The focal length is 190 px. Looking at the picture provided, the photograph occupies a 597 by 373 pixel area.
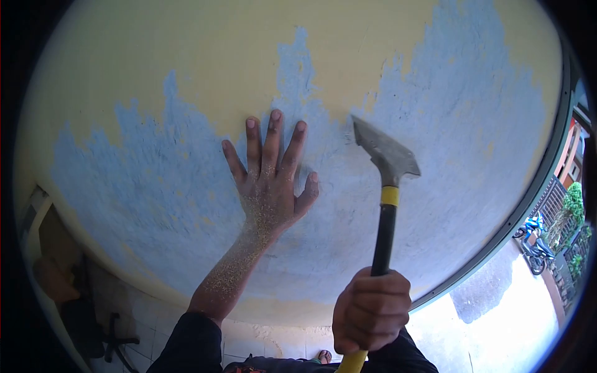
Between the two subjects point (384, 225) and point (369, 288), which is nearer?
point (369, 288)

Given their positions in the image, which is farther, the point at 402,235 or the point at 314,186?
the point at 402,235

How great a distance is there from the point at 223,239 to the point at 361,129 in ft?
1.112

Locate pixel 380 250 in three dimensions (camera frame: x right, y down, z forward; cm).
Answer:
(7.5, 7.0, 17.3)

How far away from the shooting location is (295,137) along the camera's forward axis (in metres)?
0.223

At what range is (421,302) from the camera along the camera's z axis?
0.901 meters

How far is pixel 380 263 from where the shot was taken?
168mm

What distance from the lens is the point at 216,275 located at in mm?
273

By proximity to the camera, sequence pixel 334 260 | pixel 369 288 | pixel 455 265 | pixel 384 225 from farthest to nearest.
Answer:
pixel 455 265 > pixel 334 260 > pixel 384 225 > pixel 369 288

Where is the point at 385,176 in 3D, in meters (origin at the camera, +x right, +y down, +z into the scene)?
(0.087, -0.006, 0.197)

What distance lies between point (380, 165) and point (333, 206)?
0.439ft

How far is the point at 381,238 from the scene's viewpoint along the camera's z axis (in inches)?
6.99

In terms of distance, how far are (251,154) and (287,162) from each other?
46 mm

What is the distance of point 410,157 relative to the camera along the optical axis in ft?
0.711

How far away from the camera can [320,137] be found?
0.778ft

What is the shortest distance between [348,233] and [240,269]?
212 mm

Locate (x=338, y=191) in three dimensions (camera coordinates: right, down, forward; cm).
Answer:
(5.1, 1.6, 29.4)

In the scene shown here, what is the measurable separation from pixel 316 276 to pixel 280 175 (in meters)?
0.369

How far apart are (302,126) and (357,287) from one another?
0.184m

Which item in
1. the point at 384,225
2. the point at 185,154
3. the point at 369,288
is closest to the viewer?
the point at 369,288

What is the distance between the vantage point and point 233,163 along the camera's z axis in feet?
0.785

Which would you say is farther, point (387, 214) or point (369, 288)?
point (387, 214)

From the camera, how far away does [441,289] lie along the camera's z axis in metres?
0.792
